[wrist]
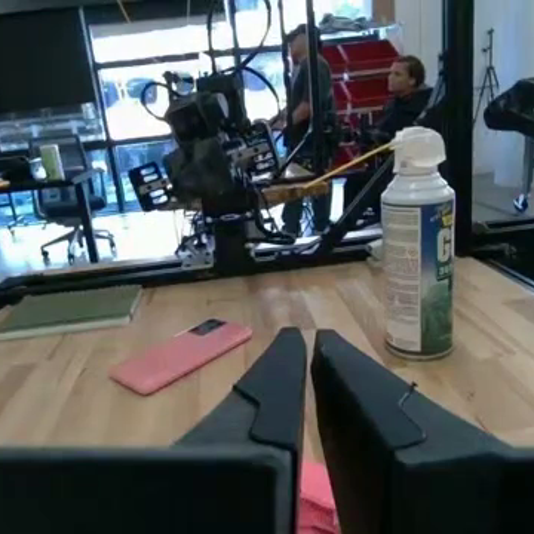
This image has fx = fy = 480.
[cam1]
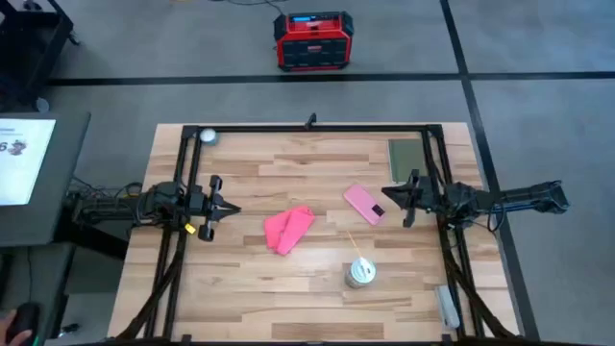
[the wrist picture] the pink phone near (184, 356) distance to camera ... 52 centimetres
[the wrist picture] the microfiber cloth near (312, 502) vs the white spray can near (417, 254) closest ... the microfiber cloth
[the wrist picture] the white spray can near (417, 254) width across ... 6 centimetres
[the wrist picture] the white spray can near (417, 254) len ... 21 centimetres
